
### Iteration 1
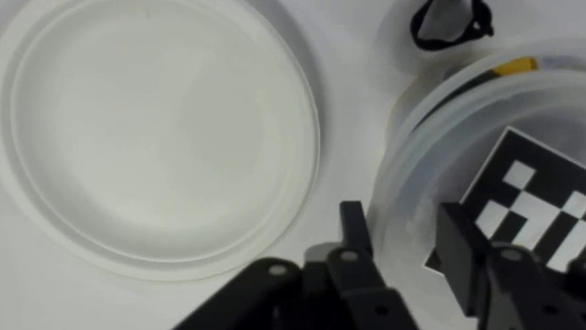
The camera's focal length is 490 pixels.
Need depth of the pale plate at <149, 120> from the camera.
22.9 centimetres, roughly.
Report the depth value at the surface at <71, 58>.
22.1 centimetres or so.
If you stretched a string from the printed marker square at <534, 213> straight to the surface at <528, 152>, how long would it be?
About 2.3 centimetres.
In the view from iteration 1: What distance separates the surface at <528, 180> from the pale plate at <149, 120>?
About 16.1 centimetres.

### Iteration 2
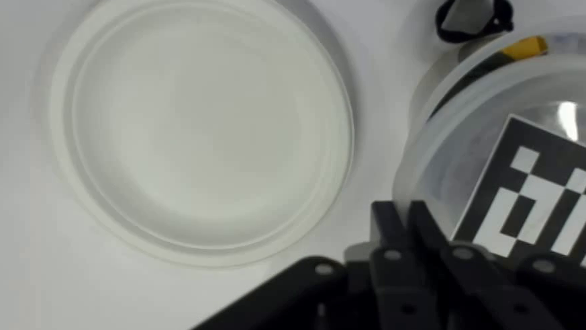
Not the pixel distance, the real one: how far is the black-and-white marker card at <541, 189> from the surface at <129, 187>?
Just about 19.7 centimetres.
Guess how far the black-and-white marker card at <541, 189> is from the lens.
Looks like 17.2 centimetres.
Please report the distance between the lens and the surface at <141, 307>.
30.3 centimetres or so.
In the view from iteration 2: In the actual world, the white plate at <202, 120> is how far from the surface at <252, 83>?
They're about 3.3 centimetres apart.
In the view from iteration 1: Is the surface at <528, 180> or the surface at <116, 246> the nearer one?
Closer: the surface at <528, 180>

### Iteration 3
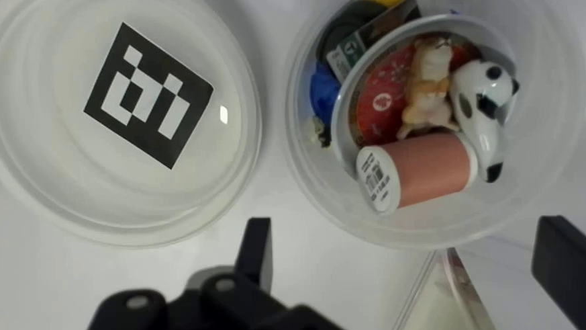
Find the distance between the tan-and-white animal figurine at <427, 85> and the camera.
I'd say 20.1 centimetres.

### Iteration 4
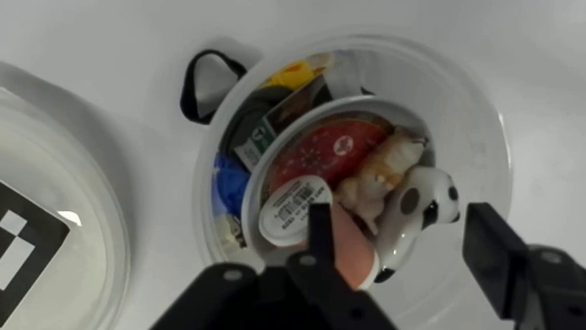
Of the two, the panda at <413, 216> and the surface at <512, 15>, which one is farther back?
The surface at <512, 15> lies farther out.

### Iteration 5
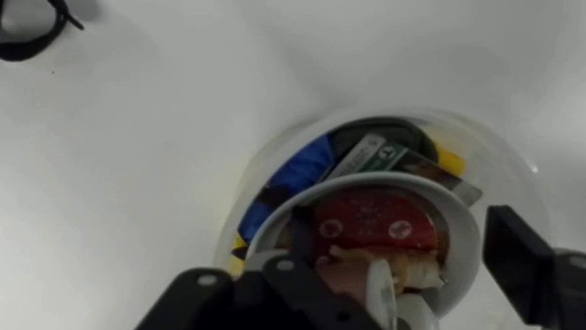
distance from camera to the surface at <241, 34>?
19.8 centimetres from the camera.
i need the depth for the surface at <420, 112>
About 22.4 centimetres from the camera.
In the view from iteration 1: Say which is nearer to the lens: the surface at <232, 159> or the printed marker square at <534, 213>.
Pretty sure it's the printed marker square at <534, 213>.

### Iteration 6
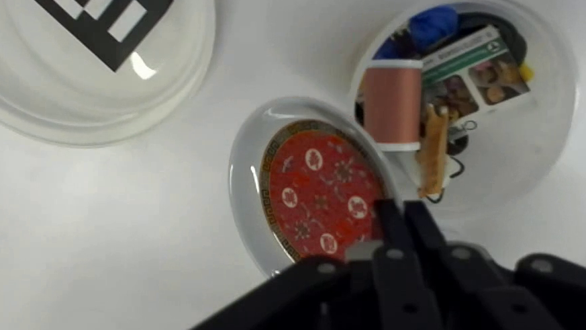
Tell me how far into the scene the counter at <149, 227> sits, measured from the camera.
About 32.9 centimetres from the camera.
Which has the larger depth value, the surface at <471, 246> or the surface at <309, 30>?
That's the surface at <309, 30>.
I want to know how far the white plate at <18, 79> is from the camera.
Somewhere near 27.8 centimetres.
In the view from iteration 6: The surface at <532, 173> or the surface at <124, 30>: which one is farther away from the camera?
That would be the surface at <532, 173>.
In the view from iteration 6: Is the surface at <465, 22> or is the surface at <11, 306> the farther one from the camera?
Probably the surface at <11, 306>.
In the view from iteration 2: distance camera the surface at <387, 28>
I'd estimate 23.2 centimetres.
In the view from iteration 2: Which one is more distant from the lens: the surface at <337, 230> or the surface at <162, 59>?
The surface at <337, 230> is more distant.
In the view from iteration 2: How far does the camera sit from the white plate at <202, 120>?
The white plate at <202, 120> sits about 24.8 centimetres away.
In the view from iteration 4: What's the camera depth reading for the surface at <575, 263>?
It's about 12.2 centimetres away.
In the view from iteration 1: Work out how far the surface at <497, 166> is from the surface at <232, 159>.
11.9 centimetres or so.
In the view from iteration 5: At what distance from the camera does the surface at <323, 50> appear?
Approximately 20.7 centimetres.
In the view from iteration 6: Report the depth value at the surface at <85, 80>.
About 28.1 centimetres from the camera.
